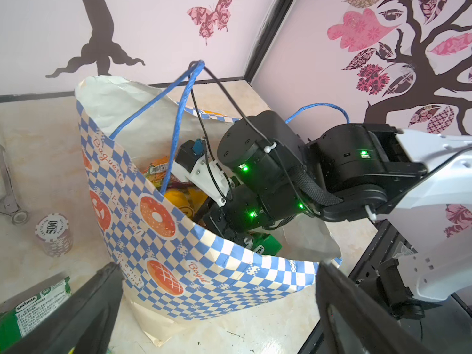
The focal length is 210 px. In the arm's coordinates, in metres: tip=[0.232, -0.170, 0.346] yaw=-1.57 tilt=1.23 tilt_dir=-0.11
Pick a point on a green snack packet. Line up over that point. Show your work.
Green snack packet: pixel (15, 322)
Where the gripper would land: (144, 341)
Error right in the picture: about -0.163 m
Error up in the picture: about 0.012 m
Picture right, in the arm's axes = (cos(yaw), sin(yaw)) = (cos(-1.57), sin(-1.57)) = (0.001, -1.000)
Picture up, in the arm's axes = (-sin(yaw), cos(yaw)) = (1.000, 0.001)
Move = error right * picture right + error up * picture up = -0.163 * (0.001, -1.000) + 0.012 * (1.000, 0.001) = (0.012, 0.163) m
Target = tip + move = (0.232, -0.170) + (0.012, 0.163) = (0.244, -0.007) m
Length of the move = sqrt(0.012^2 + 0.163^2) = 0.163 m
Lined up to begin with (within 0.02 m)? 0.163 >= 0.02, so no
